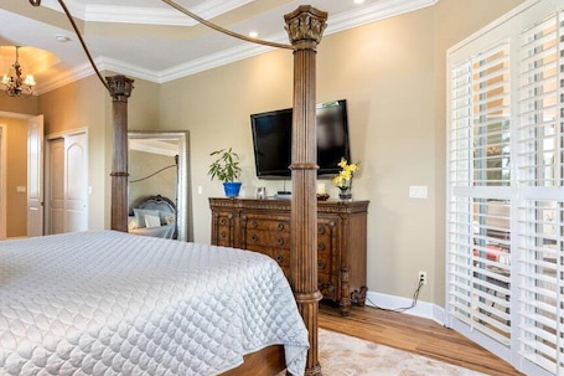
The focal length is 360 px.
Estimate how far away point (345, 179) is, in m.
3.420
